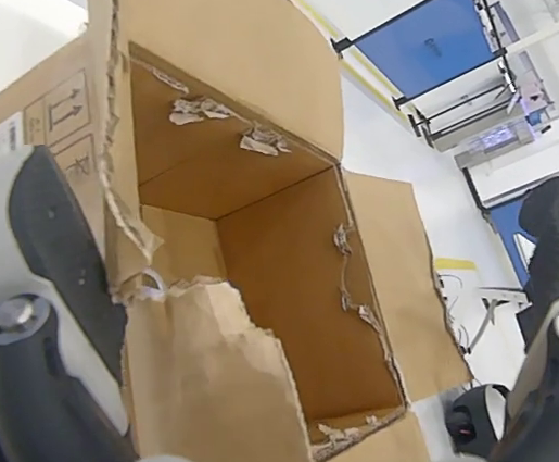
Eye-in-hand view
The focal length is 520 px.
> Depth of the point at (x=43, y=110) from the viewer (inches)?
10 inches or so.
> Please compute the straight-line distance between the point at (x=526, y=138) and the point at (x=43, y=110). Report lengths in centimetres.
Close to 577 centimetres.
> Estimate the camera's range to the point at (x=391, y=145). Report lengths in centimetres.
404 centimetres, roughly.
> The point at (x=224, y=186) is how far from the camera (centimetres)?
49 centimetres or so.
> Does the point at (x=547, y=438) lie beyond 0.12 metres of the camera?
no
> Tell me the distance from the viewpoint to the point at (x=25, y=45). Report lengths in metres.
0.44 metres from the camera.
